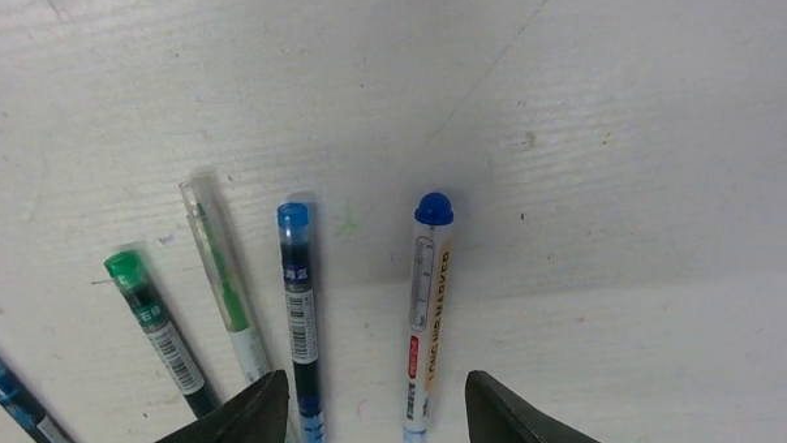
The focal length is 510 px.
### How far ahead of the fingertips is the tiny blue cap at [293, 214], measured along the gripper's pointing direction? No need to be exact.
Approx. 0.04 m.

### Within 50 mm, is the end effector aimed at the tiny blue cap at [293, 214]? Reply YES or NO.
YES

